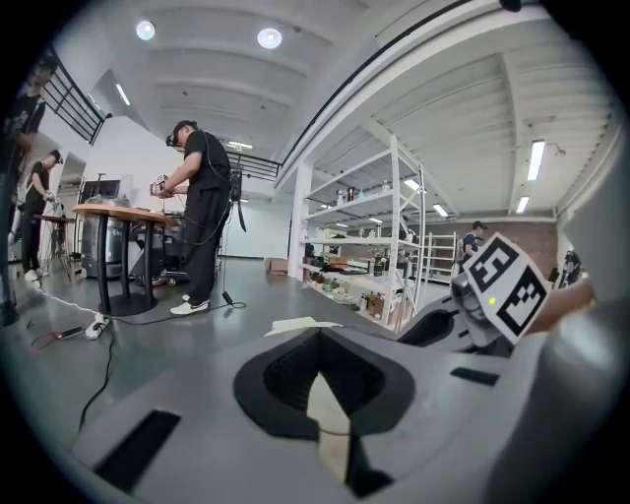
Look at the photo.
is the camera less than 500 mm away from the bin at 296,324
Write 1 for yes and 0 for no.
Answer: 1
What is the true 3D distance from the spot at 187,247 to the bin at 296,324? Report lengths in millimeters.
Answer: I'd say 1077 mm.
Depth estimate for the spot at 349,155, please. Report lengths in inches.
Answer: Its depth is about 106.2 in.
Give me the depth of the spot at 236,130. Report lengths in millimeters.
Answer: Roughly 4869 mm.
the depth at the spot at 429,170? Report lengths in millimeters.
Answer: Roughly 2656 mm.
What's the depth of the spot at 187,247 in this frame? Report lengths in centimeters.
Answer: It's 88.7 cm away.
